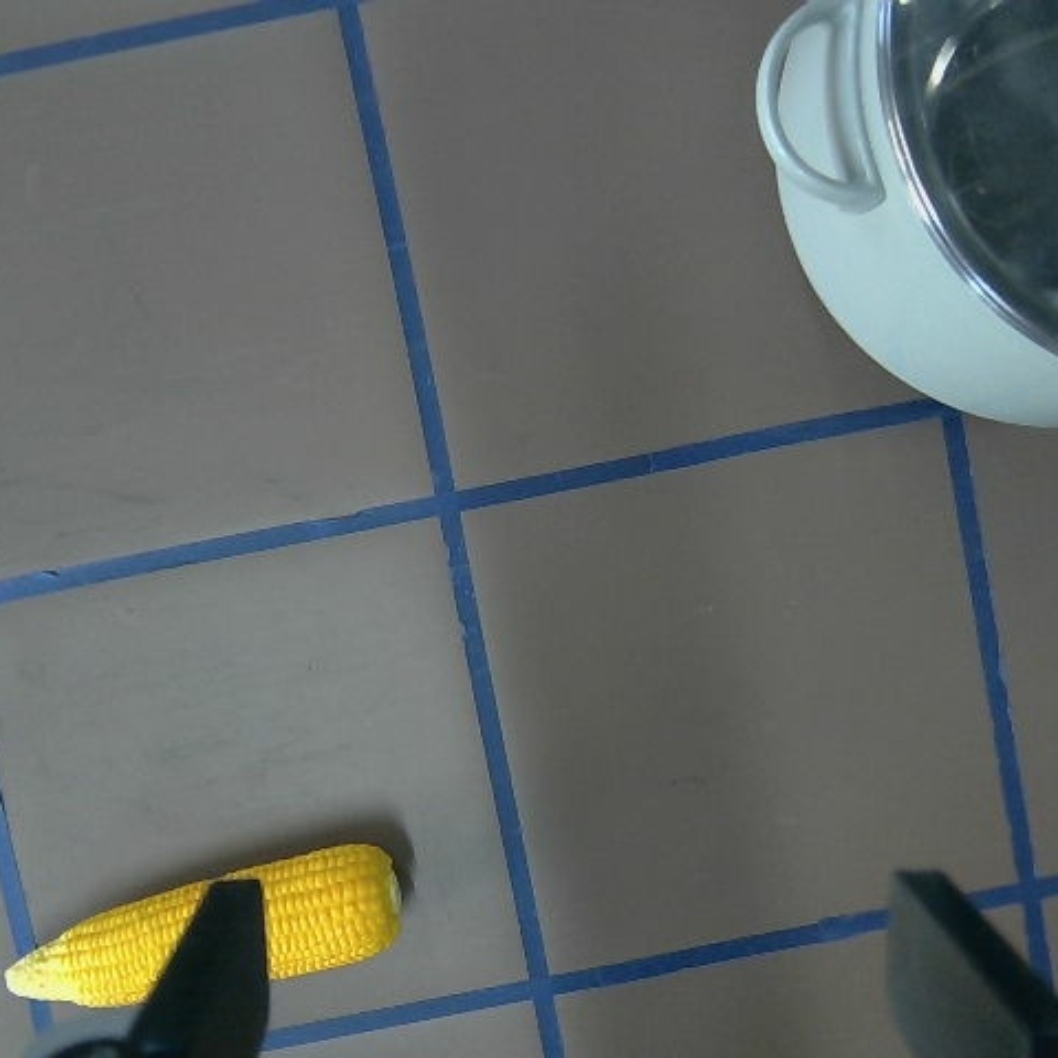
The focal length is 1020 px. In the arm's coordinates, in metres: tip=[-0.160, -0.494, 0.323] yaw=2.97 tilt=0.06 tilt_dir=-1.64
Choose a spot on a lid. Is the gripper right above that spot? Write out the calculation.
Lid: pixel (1034, 111)
Where the gripper would land: (520, 626)
Offset right in the picture ~ 0.220 m
Offset up in the picture ~ 0.223 m
Picture right, in the arm's axes = (cos(yaw), sin(yaw)) = (cos(2.97), sin(2.97)) = (-0.985, 0.171)
Picture up, in the arm's axes = (-sin(yaw), cos(yaw)) = (-0.171, -0.985)
Move = offset right * picture right + offset up * picture up = 0.220 * (-0.985, 0.171) + 0.223 * (-0.171, -0.985) = (-0.255, -0.182) m
New position = tip + move = (-0.160, -0.494) + (-0.255, -0.182) = (-0.415, -0.676) m
Distance to move = sqrt((-0.255)**2 + (-0.182)**2) = 0.313 m
Lined up (within 0.02 m)? 0.313 >= 0.02, so no
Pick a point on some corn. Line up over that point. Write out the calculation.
Corn: pixel (333, 898)
Where the gripper would land: (520, 626)
Offset right in the picture ~ -0.083 m
Offset up in the picture ~ -0.112 m
Picture right, in the arm's axes = (cos(yaw), sin(yaw)) = (cos(2.97), sin(2.97)) = (-0.985, 0.171)
Picture up, in the arm's axes = (-sin(yaw), cos(yaw)) = (-0.171, -0.985)
Move = offset right * picture right + offset up * picture up = -0.083 * (-0.985, 0.171) + (-0.112) * (-0.171, -0.985) = (0.101, 0.096) m
New position = tip + move = (-0.160, -0.494) + (0.101, 0.096) = (-0.059, -0.398) m
Distance to move = sqrt(0.101**2 + 0.096**2) = 0.139 m
Lined up to begin with (within 0.02 m)? 0.139 >= 0.02, so no
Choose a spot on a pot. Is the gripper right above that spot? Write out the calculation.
Pot: pixel (979, 155)
Where the gripper would land: (520, 626)
Offset right in the picture ~ 0.196 m
Offset up in the picture ~ 0.204 m
Picture right, in the arm's axes = (cos(yaw), sin(yaw)) = (cos(2.97), sin(2.97)) = (-0.985, 0.171)
Picture up, in the arm's axes = (-sin(yaw), cos(yaw)) = (-0.171, -0.985)
Move = offset right * picture right + offset up * picture up = 0.196 * (-0.985, 0.171) + 0.204 * (-0.171, -0.985) = (-0.228, -0.167) m
New position = tip + move = (-0.160, -0.494) + (-0.228, -0.167) = (-0.388, -0.661) m
Distance to move = sqrt((-0.228)**2 + (-0.167)**2) = 0.283 m
Lined up (within 0.02 m)? 0.283 >= 0.02, so no
